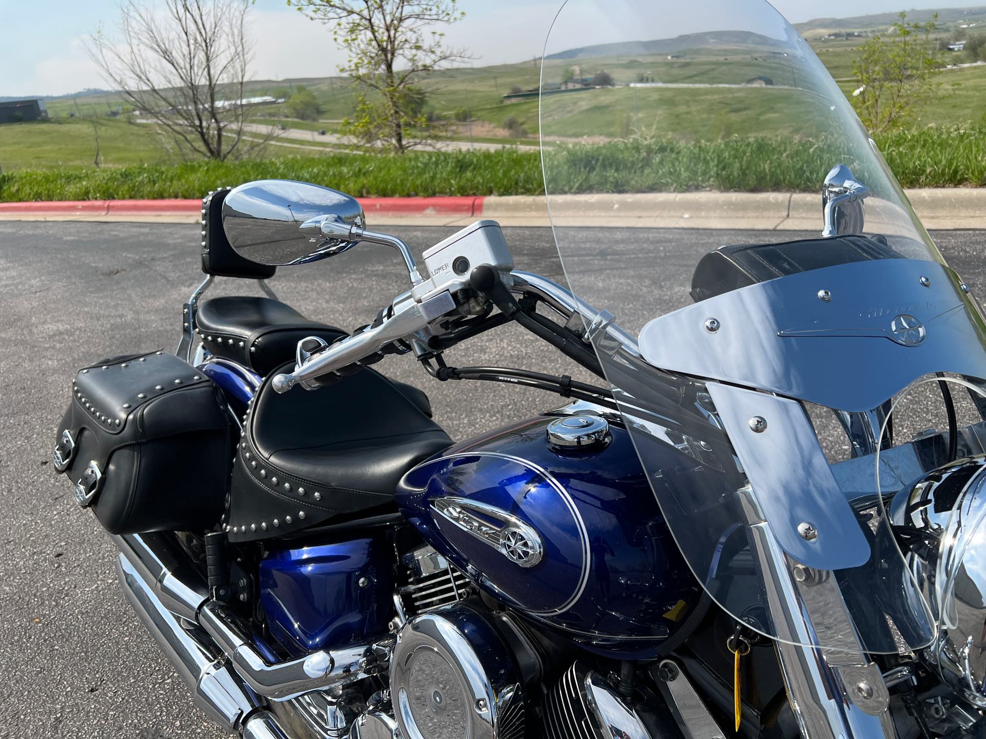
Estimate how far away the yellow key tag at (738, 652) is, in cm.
127.6
